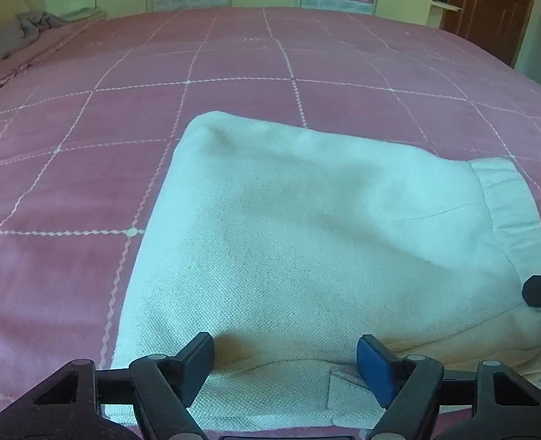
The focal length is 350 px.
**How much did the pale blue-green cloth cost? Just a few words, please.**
Can't tell from the photo

**Tell me the distance from the viewpoint to pixel (330, 255). Round it.**
0.19 metres

**From this vantage point, how far off is the pink bed cover @ (57, 194)? Round it.**
0.30 metres

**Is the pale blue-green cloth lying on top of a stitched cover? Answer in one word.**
Yes

**depth from camera for pixel (330, 352)
Round it.**
0.15 metres

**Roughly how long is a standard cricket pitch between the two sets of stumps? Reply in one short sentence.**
A cricket pitch is about 20 metres (22 yards) long.

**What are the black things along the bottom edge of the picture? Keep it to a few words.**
Black gripper fingers

